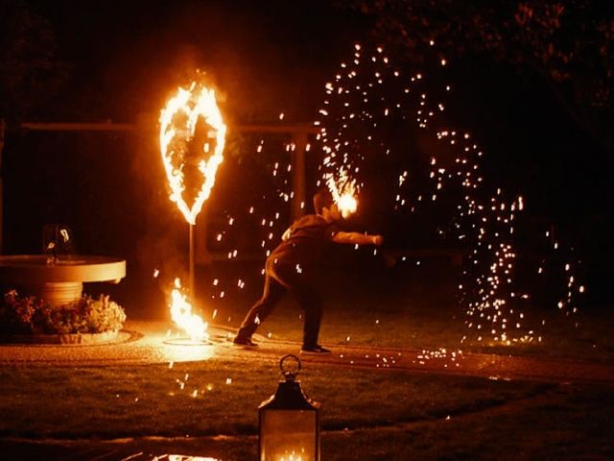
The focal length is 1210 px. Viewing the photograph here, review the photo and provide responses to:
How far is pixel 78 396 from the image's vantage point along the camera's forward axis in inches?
422

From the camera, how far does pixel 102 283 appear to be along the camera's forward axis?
2119 cm

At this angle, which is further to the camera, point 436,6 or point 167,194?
point 167,194

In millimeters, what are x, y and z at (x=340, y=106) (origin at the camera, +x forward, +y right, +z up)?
(13586, 370, 1390)

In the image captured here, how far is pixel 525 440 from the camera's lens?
364 inches

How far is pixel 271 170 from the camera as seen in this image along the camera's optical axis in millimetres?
26109

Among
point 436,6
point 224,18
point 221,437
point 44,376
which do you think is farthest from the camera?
point 224,18

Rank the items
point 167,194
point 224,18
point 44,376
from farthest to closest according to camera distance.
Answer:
point 224,18, point 167,194, point 44,376

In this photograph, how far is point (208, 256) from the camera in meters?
23.5

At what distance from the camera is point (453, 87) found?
15438mm

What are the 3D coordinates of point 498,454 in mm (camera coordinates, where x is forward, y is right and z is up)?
(8781, 1384, -1620)

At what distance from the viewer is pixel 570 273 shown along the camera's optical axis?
21.0 meters

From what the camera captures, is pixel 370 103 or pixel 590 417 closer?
pixel 590 417

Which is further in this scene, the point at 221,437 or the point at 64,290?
the point at 64,290

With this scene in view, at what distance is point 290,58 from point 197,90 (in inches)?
355

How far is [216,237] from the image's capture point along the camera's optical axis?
2694cm

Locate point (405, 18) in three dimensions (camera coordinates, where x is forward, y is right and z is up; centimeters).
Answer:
(1459, 118, 254)

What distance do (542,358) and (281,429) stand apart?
7898 millimetres

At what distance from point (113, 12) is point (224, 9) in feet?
7.06

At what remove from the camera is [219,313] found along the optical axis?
693 inches

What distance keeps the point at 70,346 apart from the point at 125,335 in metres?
1.05

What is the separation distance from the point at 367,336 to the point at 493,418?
5.07 meters

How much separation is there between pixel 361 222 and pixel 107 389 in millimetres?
5874
